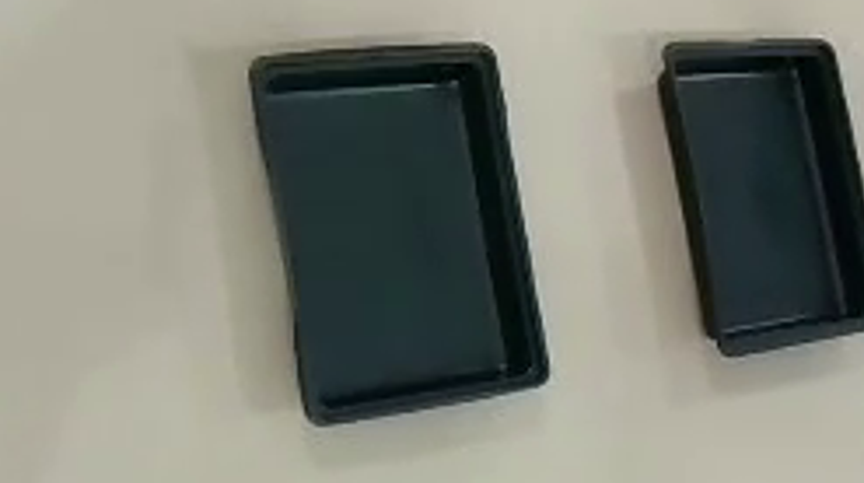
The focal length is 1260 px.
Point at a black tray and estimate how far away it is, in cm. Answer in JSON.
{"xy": [386, 148], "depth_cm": 67.0}
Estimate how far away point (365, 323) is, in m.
0.662
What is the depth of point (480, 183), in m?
0.684
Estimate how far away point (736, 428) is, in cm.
75.4
